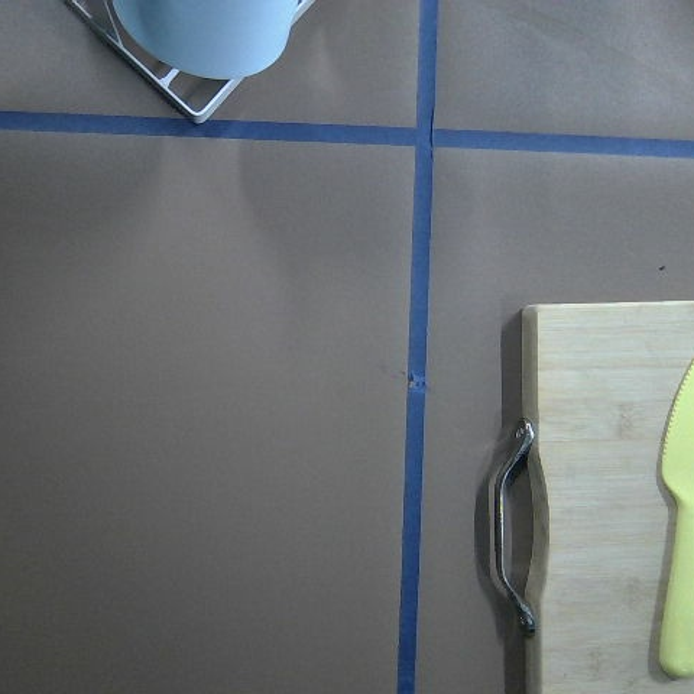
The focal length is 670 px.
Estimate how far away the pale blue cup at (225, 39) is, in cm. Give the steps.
Physical size ≈ 5.9 cm
Edges: (135, 39), (286, 39)
Size in the image = 286 - 135 = 151 px
Distance = focal length * physical size / size in the image = 670 * 5.9 / 151 = 26.2 cm
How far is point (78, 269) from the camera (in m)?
0.359
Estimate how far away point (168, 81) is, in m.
0.353
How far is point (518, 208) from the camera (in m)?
0.369
